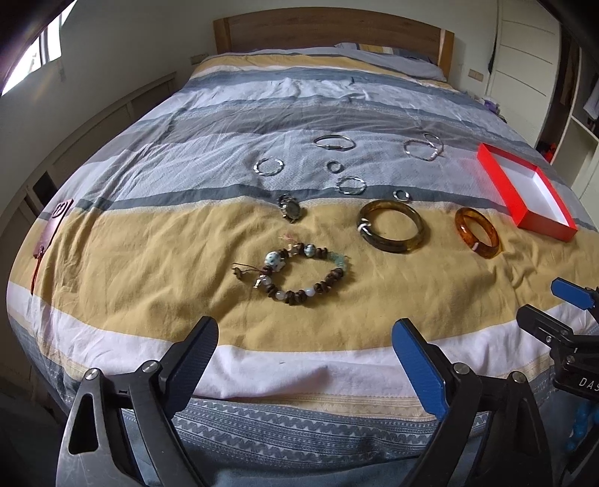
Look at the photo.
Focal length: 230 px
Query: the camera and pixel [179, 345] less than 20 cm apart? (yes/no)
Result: yes
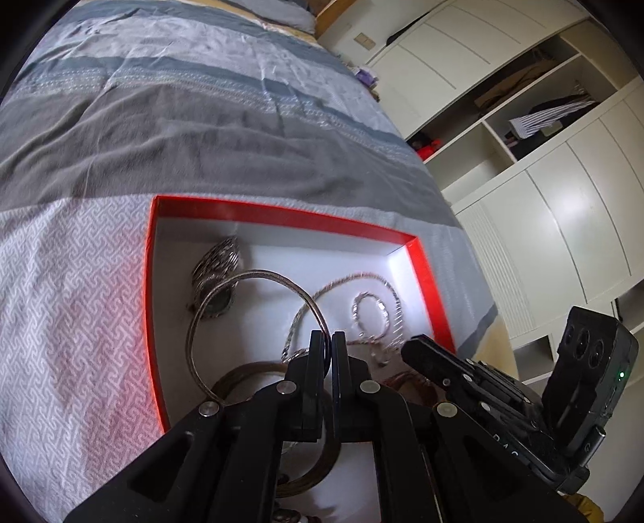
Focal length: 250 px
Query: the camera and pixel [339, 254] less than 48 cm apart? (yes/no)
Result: yes
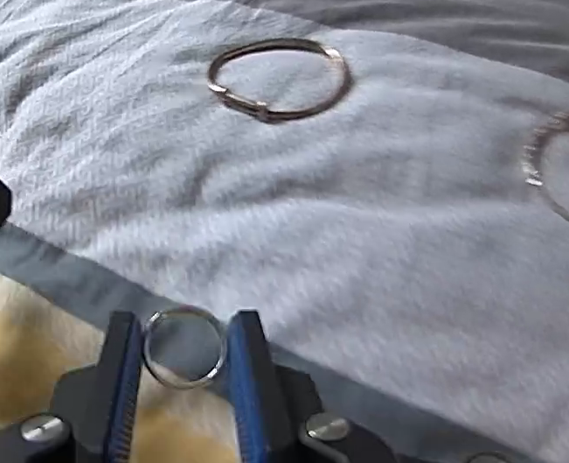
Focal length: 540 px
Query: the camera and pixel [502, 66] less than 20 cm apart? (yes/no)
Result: no
